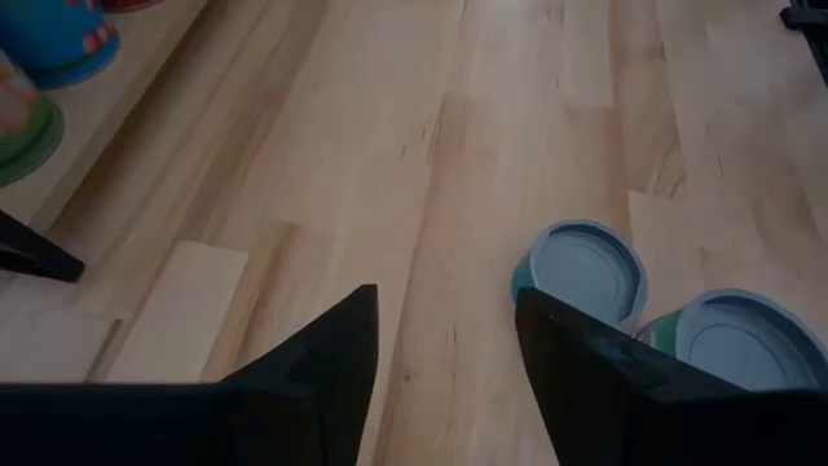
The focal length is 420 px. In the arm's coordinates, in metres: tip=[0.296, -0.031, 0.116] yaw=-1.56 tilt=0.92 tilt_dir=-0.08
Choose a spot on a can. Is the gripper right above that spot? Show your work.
Can: at (58, 38)
Where the gripper would land: (409, 404)
Error right in the picture: about -0.190 m
Error up in the picture: about 0.157 m
Picture right, in the arm's axes = (cos(yaw), sin(yaw)) = (cos(-1.56), sin(-1.56)) = (0.011, -1.000)
Picture up, in the arm's axes = (-sin(yaw), cos(yaw)) = (1.000, 0.011)
Move = error right * picture right + error up * picture up = -0.190 * (0.011, -1.000) + 0.157 * (1.000, 0.011) = (0.155, 0.192) m
Target = tip + move = (0.296, -0.031) + (0.155, 0.192) = (0.451, 0.161) m
Length of the move = sqrt(0.155^2 + 0.192^2) = 0.247 m
Lined up (within 0.02 m)? 0.247 >= 0.02, so no
